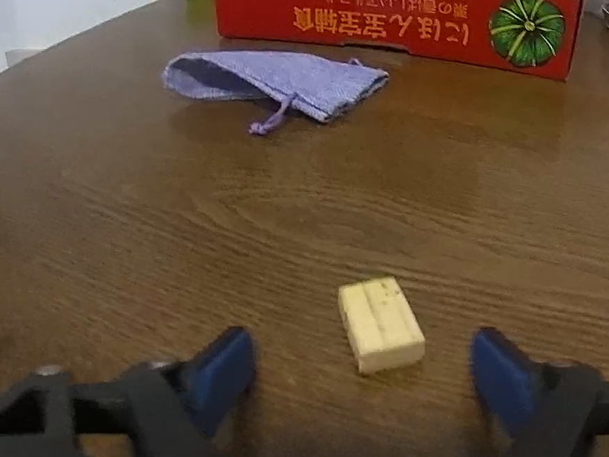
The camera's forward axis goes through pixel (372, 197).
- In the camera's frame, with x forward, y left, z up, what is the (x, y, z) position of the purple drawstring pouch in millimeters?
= (315, 53, 84)
